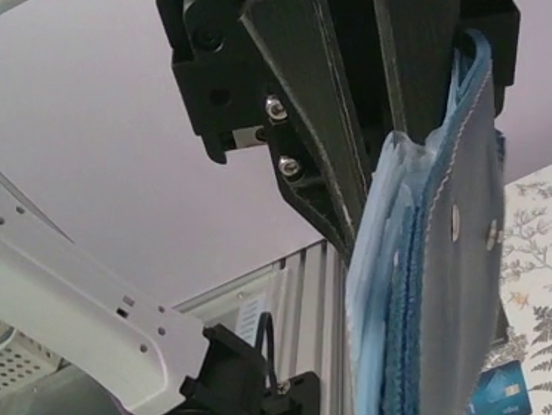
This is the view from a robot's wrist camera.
<question>Give me the depth of the point at [129, 21].</question>
<answer>Around 25.8 inches</answer>
<question>Can you estimate how far the point at [181, 14] is from the point at [153, 3]?</question>
<answer>Around 19.4 inches</answer>
<question>Hey, which is nearer the camera, the point at [253, 280] or the point at [536, 243]?</question>
<answer>The point at [536, 243]</answer>
<question>If I'm looking through this camera, how far away is the point at [153, 3]?</question>
<answer>Around 25.3 inches</answer>
